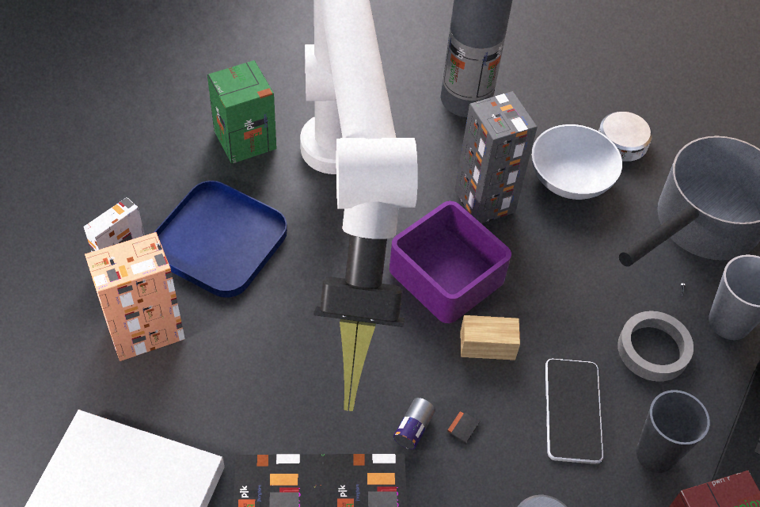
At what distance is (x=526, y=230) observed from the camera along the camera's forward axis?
159.4cm

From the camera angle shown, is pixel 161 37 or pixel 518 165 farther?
pixel 161 37

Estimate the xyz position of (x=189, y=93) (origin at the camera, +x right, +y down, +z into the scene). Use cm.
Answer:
(-31.7, -26.5, 172.4)

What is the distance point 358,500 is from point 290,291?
0.343 meters

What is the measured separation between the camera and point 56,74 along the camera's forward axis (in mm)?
1734

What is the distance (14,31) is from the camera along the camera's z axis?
5.865 ft

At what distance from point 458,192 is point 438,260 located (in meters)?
0.130

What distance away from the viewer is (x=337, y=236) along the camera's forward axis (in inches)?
61.80

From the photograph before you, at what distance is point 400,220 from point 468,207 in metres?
0.106

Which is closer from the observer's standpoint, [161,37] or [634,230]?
[634,230]

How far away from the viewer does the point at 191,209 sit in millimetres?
1582

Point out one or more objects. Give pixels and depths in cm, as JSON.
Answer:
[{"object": "cup", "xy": [730, 307], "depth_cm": 143.5}, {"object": "box", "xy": [242, 111], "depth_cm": 155.8}]

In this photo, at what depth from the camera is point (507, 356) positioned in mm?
1453

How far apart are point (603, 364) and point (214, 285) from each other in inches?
22.36

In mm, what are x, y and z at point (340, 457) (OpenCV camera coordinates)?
(-51, 262, 1334)

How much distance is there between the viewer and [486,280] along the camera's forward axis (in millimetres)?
1470

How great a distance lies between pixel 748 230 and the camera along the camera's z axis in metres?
1.516

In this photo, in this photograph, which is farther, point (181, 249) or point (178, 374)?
point (181, 249)
